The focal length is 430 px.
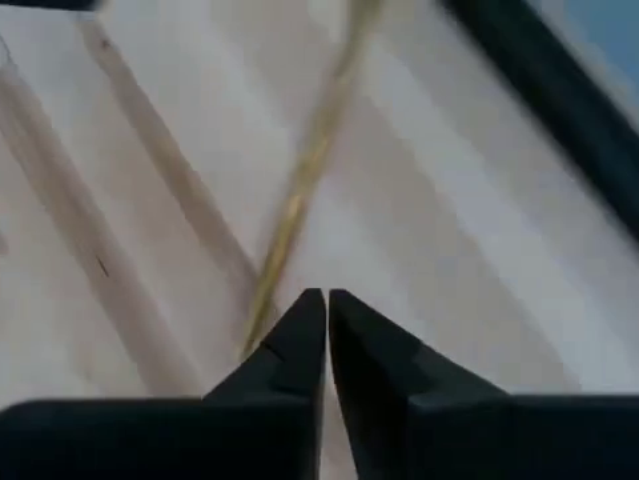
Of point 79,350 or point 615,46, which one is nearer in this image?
point 79,350

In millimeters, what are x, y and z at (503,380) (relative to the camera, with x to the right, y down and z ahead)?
(72, 55, 176)

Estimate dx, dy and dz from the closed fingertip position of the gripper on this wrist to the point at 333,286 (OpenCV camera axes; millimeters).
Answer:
(3, 1, 70)

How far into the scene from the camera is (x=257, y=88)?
0.195 m

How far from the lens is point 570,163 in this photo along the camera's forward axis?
7.58 inches

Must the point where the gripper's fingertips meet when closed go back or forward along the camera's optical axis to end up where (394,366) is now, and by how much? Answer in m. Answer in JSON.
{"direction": "back", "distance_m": 0.042}

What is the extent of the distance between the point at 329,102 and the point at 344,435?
0.140 m

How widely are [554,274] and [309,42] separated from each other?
0.147m

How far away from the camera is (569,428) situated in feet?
0.118

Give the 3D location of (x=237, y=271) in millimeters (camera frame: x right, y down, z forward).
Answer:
(-34, 13, 178)

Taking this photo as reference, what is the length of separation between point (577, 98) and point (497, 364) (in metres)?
0.116

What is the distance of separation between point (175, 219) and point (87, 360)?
67mm

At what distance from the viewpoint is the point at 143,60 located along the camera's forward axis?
19.3cm

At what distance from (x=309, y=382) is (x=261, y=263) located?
12.0 centimetres

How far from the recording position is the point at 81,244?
6.94 inches

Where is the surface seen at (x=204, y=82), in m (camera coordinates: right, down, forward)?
(-0.053, -0.072, 0.194)

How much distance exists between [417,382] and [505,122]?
16.5cm

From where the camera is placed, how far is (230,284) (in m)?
0.177

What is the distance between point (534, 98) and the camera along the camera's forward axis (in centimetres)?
19.5

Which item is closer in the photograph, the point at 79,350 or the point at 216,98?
the point at 79,350

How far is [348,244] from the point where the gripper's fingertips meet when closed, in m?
0.076

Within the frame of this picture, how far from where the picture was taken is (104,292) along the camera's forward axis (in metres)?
0.173

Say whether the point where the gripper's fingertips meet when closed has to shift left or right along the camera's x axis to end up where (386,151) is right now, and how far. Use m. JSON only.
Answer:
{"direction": "right", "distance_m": 0.026}

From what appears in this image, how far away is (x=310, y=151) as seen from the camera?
190 mm
